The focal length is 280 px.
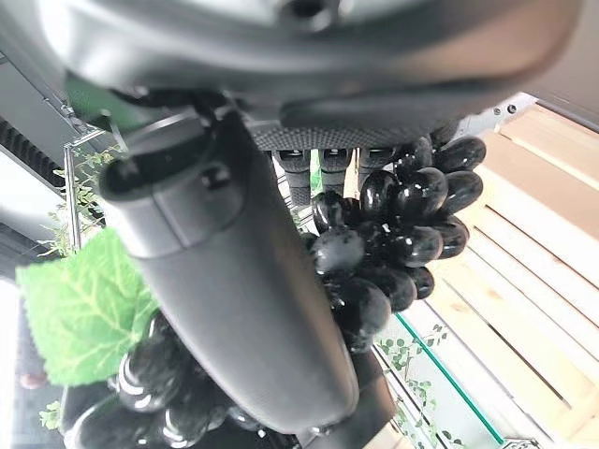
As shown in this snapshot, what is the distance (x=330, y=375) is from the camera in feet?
0.302

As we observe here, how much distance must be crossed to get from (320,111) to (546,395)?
71.8 cm

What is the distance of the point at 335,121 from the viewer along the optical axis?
0.214 feet

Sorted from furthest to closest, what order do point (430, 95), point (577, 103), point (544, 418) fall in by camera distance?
1. point (544, 418)
2. point (577, 103)
3. point (430, 95)

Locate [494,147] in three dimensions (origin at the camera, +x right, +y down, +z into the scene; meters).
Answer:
(0.242, -0.105, 0.350)

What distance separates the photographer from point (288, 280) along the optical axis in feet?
0.245

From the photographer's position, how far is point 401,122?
6.5 cm

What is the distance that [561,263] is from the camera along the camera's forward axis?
0.448 metres

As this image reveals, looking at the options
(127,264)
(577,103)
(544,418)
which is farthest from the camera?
(544,418)

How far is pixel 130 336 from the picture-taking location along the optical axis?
0.133m

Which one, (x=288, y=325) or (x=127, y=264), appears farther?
(x=127, y=264)

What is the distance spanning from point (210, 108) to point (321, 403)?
9.5 centimetres

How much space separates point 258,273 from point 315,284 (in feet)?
0.083

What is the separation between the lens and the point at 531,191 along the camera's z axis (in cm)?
30.8

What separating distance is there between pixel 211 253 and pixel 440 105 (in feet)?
0.189

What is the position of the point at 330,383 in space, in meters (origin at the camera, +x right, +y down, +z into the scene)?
(0.011, 0.050, 0.093)

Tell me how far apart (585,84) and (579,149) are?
11.4 cm

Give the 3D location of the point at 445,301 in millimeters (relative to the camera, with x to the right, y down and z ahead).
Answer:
(335, 158, 642)

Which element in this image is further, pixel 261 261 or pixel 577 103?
pixel 577 103

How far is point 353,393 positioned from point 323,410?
0.050 feet

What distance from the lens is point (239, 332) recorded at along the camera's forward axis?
7.2 centimetres

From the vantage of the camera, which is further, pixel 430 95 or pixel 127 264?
pixel 127 264

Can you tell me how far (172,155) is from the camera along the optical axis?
5.6 centimetres
